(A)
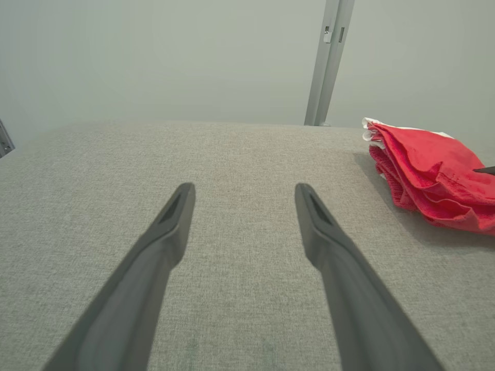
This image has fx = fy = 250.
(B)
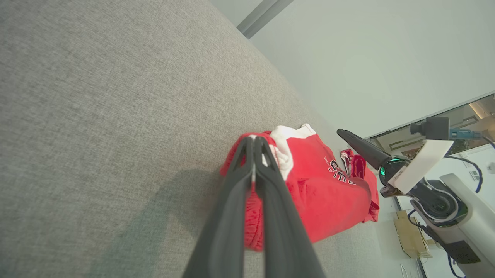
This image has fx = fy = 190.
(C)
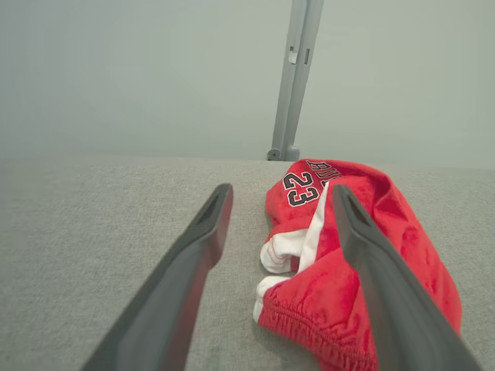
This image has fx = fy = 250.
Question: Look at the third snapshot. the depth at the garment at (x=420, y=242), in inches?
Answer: 7.0

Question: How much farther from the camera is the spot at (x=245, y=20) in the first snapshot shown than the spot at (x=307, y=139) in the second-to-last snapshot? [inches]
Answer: 12.3

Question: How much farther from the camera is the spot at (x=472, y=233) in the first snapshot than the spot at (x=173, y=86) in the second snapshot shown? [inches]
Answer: 2.8

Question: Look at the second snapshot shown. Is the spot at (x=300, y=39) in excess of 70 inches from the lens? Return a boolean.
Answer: false

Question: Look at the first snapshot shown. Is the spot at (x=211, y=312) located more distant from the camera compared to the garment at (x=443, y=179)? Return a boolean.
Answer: false

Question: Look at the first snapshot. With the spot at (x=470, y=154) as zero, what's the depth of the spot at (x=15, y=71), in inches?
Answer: 15.2

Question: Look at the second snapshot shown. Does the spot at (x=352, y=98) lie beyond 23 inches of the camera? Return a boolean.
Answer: true

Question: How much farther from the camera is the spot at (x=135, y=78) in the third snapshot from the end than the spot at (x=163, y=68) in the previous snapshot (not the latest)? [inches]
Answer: 20.1

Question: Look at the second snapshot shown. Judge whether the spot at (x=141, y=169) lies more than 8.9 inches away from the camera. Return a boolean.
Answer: false

